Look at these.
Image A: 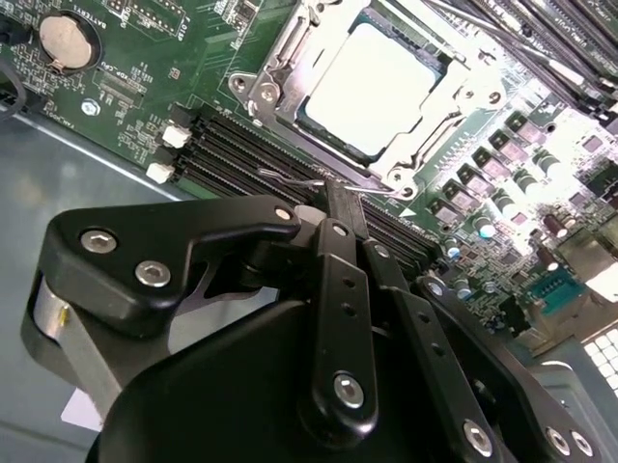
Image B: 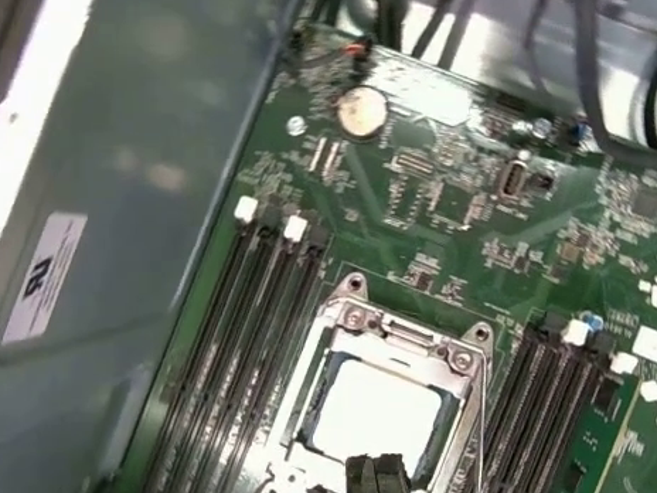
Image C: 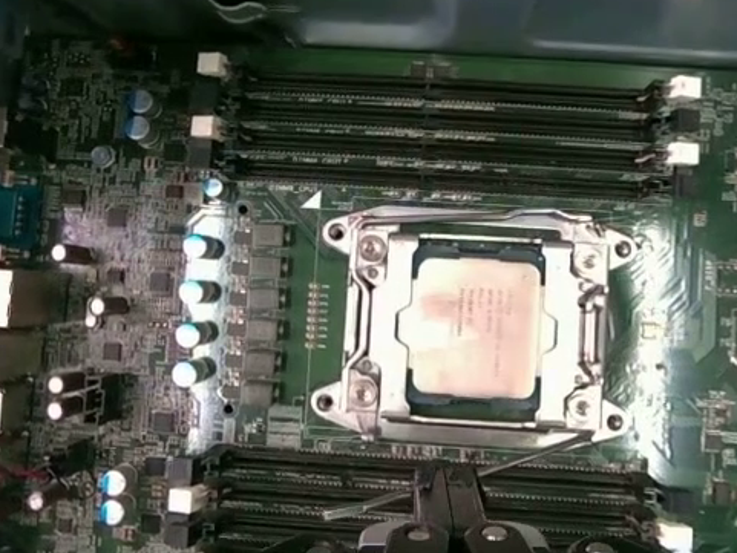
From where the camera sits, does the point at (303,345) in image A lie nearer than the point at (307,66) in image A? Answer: yes
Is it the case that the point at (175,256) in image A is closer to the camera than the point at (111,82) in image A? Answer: yes
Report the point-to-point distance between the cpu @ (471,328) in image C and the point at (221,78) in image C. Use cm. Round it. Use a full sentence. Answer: The cpu @ (471,328) in image C and the point at (221,78) in image C sit about 11 cm from each other.
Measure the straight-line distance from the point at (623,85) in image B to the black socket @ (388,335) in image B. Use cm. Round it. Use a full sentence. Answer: A straight line from the point at (623,85) in image B to the black socket @ (388,335) in image B would be 15 cm long.
